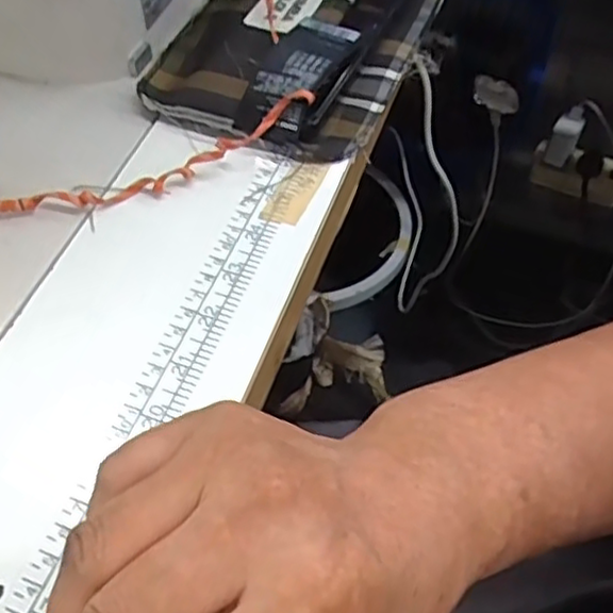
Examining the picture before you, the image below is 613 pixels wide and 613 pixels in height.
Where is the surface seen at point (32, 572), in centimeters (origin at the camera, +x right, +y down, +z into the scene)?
(-9.3, 9.0, 24.4)

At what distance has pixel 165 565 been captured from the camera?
0.569ft

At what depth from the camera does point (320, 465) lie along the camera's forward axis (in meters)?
0.20

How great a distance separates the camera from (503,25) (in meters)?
1.10

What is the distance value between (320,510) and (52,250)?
203 mm

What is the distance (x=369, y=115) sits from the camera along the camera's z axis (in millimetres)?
374

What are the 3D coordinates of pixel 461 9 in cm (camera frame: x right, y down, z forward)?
(22.7, -43.7, 104.8)

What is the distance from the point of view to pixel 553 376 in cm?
27.0

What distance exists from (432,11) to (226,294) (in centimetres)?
23.2

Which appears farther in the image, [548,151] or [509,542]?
[548,151]

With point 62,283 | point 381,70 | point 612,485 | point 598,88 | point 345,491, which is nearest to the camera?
point 345,491

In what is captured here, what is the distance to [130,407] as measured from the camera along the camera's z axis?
28.0cm

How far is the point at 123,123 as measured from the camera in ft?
1.24

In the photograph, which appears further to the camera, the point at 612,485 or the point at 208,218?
the point at 208,218

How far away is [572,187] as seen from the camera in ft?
3.37

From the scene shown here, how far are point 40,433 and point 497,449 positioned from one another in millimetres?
166

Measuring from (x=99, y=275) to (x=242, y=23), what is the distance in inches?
6.99

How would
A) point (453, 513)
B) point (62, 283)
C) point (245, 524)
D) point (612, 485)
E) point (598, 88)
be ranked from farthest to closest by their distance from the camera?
point (598, 88) > point (62, 283) > point (612, 485) > point (453, 513) > point (245, 524)

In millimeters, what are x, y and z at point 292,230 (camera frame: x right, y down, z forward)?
(-7, -35, 334)

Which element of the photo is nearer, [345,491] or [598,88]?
[345,491]

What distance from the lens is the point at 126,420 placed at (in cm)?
27.7

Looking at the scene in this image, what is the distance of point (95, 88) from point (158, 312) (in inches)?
6.17

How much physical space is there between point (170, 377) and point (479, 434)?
12.1cm
